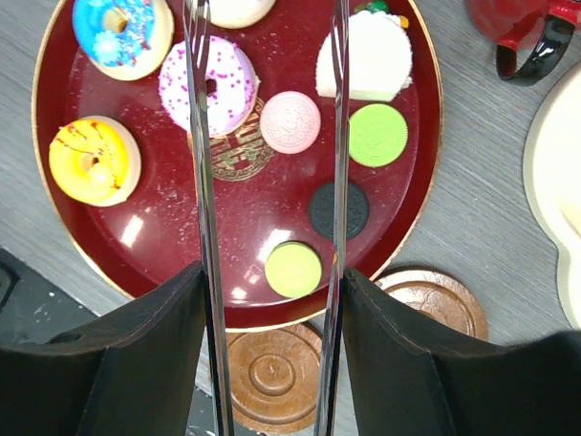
From the camera's view, which of the two is not the rightmost: the red mug or the purple donut seen at column 227, row 87? the purple donut
Which side of the yellow donut seen at column 95, row 161, left or right, should a spoon go if it must sit between the yellow donut seen at column 95, row 161 and the purple donut seen at column 227, row 87 in the picture? right
Turn the image a quarter turn anticlockwise: which of the blue donut seen at column 123, row 30 or the pink macaron seen at column 290, row 122 is then nearer the left-hand edge? the blue donut
In a left-right flipped copy of this picture, which side would the red mug be on relative to the pink macaron seen at column 290, row 122, left or right? left
